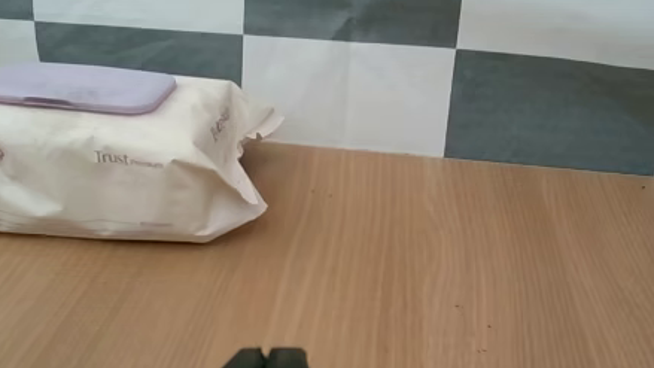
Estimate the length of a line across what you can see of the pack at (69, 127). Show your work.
Real size ≈ 10.4 cm
Opposite edges: (61, 236), (74, 65)
Size in the image = sqrt((74 - 61)^2 + (236 - 65)^2) = 171 px
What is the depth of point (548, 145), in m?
0.433
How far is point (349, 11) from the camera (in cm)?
41.5
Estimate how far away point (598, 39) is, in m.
0.389
